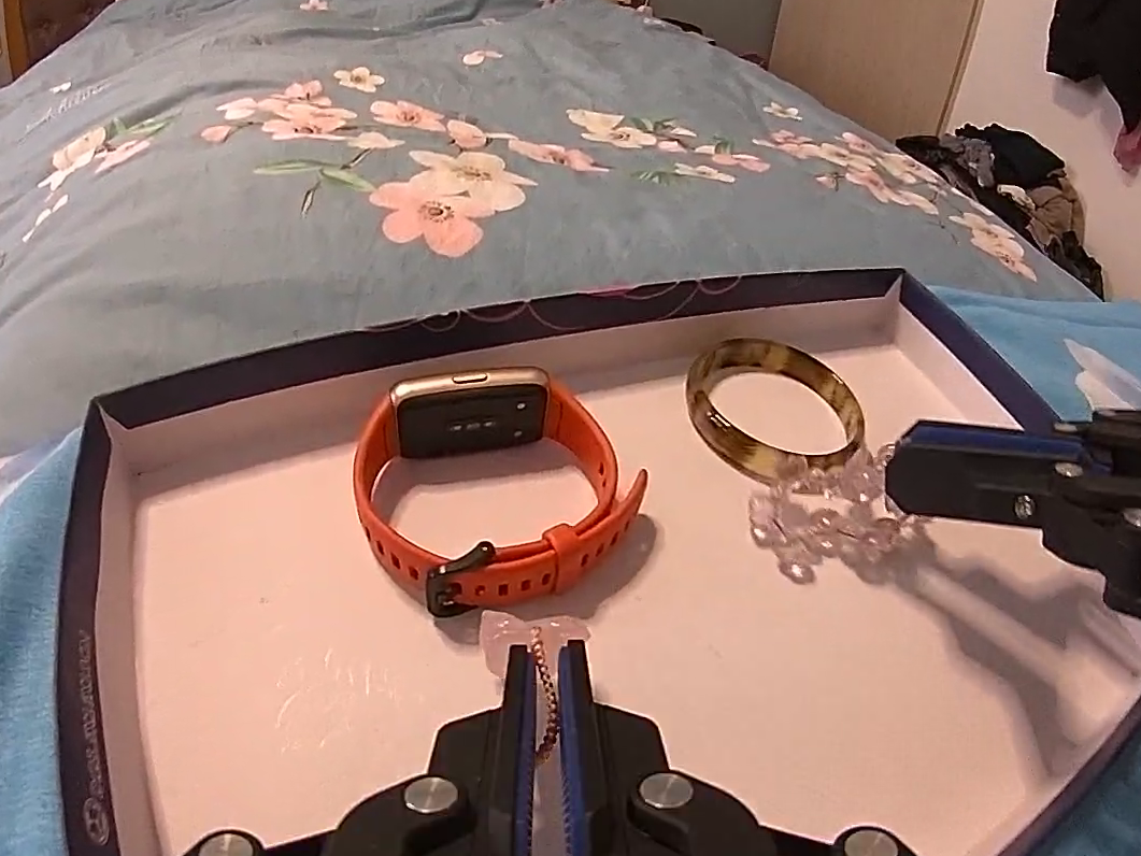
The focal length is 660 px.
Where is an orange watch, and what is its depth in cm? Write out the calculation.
Position in the image: (446, 415)
Edge pixels: (392, 389), (574, 584)
Span in the image = sqrt((574 - 392)**2 + (584 - 389)**2) = 267 px
True span ~ 6.8 cm
Distance from the camera = focal length * true span / span in the image = 660 * 6.8 / 267 = 16.8 cm
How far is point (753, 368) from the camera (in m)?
0.225
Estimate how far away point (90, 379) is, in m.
0.287
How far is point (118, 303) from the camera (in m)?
0.312
